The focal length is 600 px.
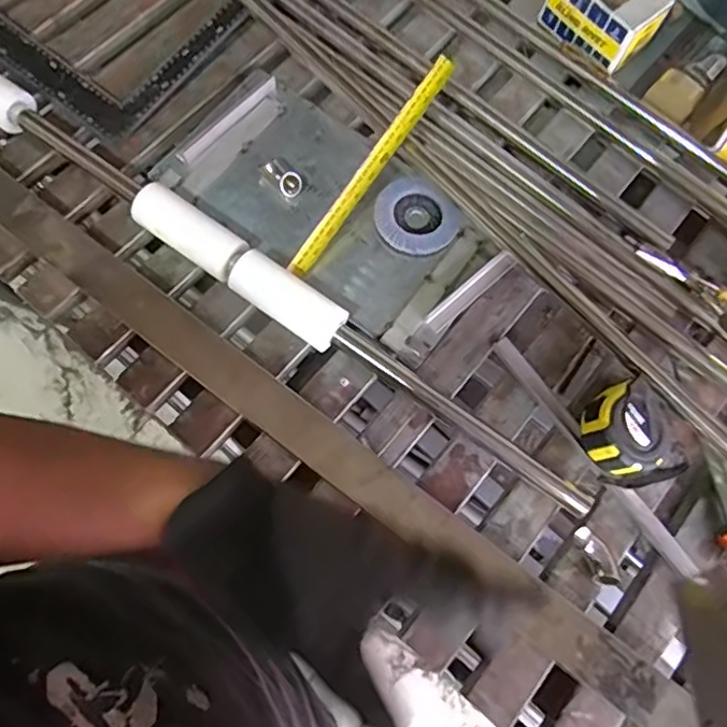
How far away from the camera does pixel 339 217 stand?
656 mm

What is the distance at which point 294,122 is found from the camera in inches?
28.31

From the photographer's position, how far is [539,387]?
2.114 feet

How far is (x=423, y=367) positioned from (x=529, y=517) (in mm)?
187

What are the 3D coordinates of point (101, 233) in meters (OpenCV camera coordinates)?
(-0.290, -0.144, 0.665)

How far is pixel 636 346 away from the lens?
0.665 metres

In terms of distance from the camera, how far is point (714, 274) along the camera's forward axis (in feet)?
2.261

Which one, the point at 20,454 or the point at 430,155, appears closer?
the point at 20,454

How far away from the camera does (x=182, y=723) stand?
0.995 feet

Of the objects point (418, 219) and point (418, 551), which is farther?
point (418, 219)

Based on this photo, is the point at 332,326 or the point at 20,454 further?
the point at 332,326

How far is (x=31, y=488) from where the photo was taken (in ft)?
1.097

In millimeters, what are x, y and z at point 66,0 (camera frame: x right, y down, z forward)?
(-374, -456, 752)

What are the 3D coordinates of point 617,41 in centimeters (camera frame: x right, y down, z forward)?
(30.4, -38.5, 72.0)

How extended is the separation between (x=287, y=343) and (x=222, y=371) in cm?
7.4

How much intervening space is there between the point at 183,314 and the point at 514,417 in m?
0.361

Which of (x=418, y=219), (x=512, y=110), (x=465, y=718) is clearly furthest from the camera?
(x=465, y=718)

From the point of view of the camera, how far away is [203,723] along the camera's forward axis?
312 millimetres

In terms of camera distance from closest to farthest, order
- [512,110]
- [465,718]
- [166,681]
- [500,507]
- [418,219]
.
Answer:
[166,681] → [500,507] → [418,219] → [512,110] → [465,718]

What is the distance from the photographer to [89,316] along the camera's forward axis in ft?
2.108

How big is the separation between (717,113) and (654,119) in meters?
0.068

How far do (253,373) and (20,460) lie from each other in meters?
0.290

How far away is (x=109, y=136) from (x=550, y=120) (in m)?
0.532
